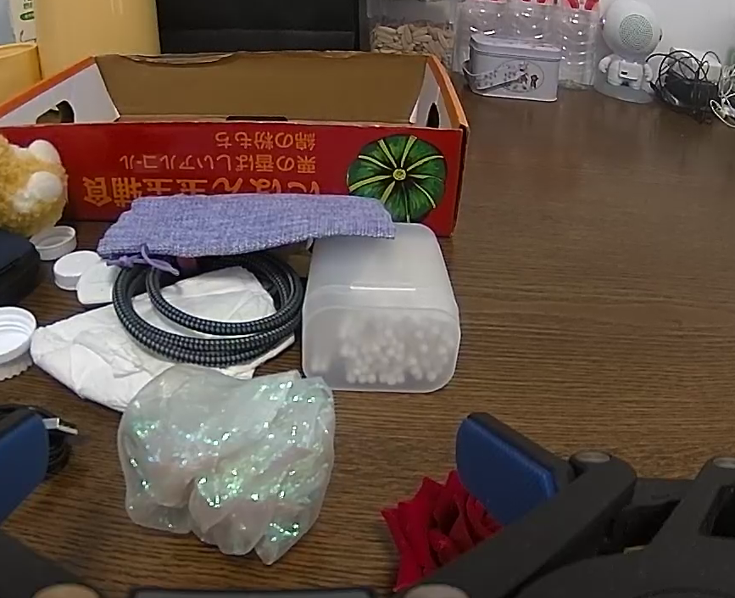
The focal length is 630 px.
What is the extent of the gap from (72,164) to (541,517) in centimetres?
36.9

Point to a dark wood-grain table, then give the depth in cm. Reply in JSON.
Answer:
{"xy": [635, 233], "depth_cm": 41.4}

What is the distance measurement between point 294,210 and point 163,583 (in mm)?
187

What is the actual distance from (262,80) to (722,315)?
433 mm

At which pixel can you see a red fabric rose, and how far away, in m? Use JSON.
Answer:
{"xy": [436, 530], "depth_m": 0.179}

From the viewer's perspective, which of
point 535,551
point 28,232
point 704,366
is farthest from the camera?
point 28,232

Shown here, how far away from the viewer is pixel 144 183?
14.60 inches

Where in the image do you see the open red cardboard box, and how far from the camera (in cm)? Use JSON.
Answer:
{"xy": [253, 165], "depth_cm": 36.3}

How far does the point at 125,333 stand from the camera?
0.266m

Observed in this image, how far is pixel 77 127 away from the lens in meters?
0.346

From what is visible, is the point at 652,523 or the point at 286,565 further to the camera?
the point at 286,565

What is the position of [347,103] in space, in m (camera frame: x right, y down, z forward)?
(-0.016, -0.180, 0.565)

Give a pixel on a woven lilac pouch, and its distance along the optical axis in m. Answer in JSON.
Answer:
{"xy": [253, 225], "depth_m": 0.297}

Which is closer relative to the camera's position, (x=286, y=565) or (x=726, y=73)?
(x=286, y=565)

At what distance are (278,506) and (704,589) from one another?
0.452 ft

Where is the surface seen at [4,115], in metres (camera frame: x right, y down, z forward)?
(-0.261, -0.134, 0.392)

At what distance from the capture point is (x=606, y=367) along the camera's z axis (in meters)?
0.289

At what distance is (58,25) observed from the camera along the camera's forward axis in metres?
0.560

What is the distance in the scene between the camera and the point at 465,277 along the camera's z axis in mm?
353

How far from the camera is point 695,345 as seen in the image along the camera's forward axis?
307mm

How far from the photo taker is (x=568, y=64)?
0.760 meters
